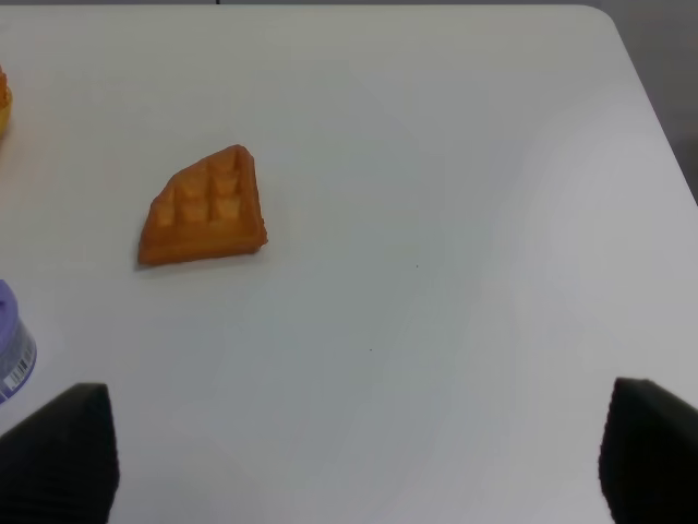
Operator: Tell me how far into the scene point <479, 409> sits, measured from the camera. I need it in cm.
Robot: 41 cm.
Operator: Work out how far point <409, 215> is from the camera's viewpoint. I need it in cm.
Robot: 50 cm.
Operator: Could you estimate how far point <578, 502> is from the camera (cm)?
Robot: 37 cm.
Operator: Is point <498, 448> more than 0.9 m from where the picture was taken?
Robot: No.
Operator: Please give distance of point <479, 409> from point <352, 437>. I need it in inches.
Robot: 3 in.
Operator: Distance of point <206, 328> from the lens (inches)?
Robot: 17 in.
